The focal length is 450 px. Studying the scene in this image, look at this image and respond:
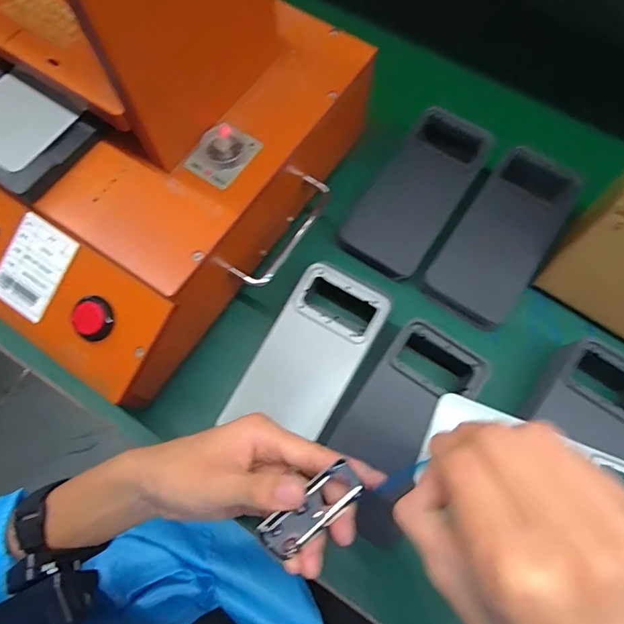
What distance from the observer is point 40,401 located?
1117 mm

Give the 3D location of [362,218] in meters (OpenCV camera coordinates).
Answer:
(0.047, -0.087, 0.419)

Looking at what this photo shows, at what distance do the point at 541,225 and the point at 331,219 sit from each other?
187 mm

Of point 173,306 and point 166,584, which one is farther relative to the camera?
point 166,584

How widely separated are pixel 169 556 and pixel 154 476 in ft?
0.76

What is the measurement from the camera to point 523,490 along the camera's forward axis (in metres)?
0.15

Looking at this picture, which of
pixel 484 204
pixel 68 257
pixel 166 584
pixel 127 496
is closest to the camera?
pixel 127 496

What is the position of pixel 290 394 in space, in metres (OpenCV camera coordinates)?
(-0.016, 0.064, 0.352)

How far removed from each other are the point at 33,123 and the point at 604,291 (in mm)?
465

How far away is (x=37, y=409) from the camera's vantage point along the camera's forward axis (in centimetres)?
111.7

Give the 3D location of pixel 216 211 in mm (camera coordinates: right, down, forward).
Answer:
(-68, -72, 319)

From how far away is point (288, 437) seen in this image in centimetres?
27.6

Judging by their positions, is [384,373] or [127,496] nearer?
[127,496]

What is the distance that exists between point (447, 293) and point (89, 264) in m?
0.29

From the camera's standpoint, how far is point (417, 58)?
546mm

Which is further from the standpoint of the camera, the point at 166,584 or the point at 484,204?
the point at 166,584

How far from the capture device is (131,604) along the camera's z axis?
0.43m

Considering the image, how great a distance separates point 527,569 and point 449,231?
312 millimetres

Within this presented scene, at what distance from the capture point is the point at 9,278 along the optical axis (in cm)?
33.6

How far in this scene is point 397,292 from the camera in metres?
0.41

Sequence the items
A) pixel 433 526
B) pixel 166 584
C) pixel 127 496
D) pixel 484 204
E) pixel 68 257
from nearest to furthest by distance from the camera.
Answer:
1. pixel 433 526
2. pixel 127 496
3. pixel 68 257
4. pixel 484 204
5. pixel 166 584

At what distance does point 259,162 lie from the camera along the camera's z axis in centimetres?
33.4
